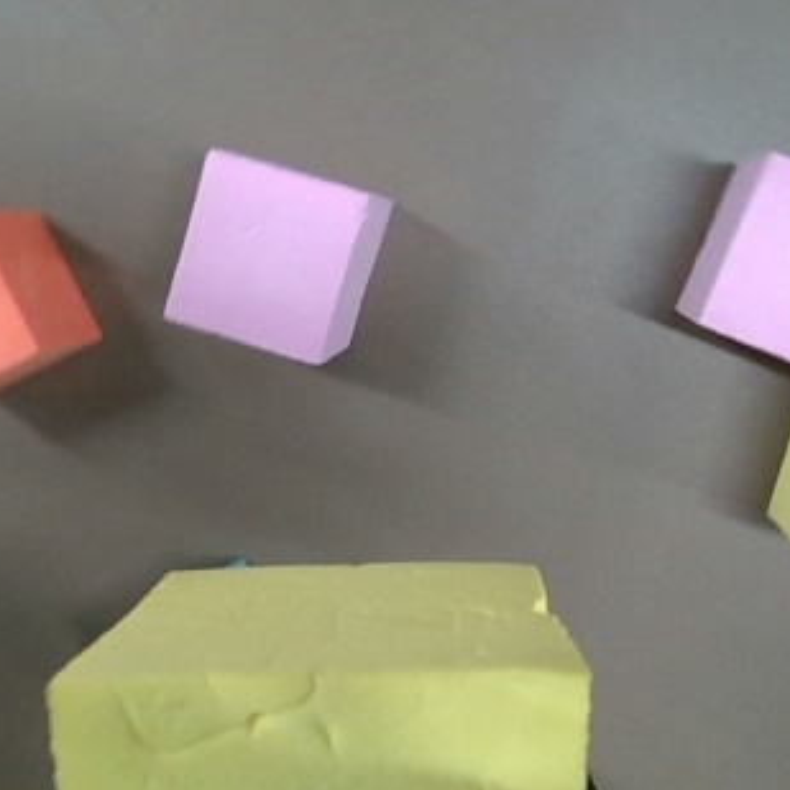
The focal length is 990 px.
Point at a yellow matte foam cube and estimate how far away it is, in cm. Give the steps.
Location: (320, 763)
Endpoints: (57, 782), (584, 782)
Size in pixels = 584 - 57 = 527 px
True size ≈ 6.1 cm
Depth = focal length · true size / size in pixels = 990 · 6.1 / 527 = 11.5 cm
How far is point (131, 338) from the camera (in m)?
0.420
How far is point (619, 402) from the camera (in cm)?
39.9
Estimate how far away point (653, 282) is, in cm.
39.1
